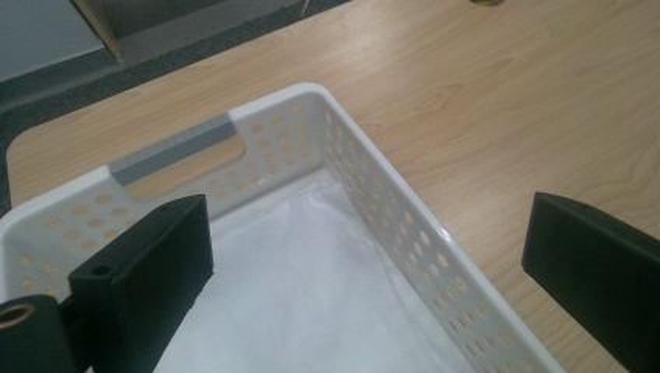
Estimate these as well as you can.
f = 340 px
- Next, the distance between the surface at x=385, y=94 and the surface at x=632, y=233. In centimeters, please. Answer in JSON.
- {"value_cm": 29.2}
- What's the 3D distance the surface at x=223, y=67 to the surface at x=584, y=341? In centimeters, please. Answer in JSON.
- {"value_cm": 39.6}
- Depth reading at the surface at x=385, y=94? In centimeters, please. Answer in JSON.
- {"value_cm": 33.9}
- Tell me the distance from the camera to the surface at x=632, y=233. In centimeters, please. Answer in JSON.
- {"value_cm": 6.5}
